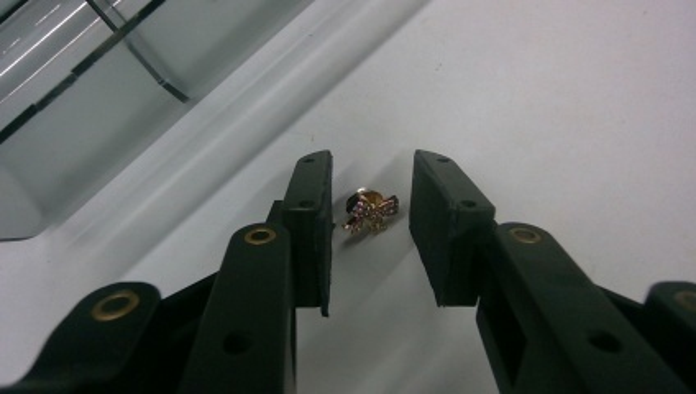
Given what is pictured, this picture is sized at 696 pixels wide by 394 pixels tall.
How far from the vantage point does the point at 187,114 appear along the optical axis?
11.9 centimetres

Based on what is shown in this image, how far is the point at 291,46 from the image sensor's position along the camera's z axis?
120mm

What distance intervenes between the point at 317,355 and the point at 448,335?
41 millimetres

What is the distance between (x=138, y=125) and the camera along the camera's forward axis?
10.5 centimetres

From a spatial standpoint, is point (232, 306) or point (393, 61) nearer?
point (232, 306)

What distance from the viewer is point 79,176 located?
106 mm

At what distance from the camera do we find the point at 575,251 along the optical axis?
0.357 ft

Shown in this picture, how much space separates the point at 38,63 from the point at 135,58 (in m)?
0.068

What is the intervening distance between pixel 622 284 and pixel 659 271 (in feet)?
0.038

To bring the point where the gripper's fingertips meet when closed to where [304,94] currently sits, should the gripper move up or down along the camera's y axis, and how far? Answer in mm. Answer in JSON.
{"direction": "up", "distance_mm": 36}

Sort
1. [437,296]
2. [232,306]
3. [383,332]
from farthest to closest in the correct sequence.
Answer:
[383,332] → [437,296] → [232,306]

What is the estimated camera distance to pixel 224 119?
118 millimetres

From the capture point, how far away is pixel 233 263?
64 mm

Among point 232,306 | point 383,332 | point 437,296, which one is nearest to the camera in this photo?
point 232,306

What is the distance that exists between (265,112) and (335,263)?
0.179 feet

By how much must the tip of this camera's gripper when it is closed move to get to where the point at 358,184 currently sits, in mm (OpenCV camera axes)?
(-7, -6, 2)

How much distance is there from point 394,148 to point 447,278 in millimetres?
49

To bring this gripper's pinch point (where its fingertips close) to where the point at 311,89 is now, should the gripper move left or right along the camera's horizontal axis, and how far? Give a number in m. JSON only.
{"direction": "left", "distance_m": 0.022}

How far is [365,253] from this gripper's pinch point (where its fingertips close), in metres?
0.016

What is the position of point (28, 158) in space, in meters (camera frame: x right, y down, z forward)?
(-0.074, -0.009, 0.082)

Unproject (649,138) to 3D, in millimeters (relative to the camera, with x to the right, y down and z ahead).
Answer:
(95, -18, 111)

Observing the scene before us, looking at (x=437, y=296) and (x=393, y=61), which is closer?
(x=437, y=296)

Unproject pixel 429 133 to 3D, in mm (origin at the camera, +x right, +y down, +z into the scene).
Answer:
(26, -20, 115)

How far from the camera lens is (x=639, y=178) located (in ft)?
0.362

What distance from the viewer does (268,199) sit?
0.115m
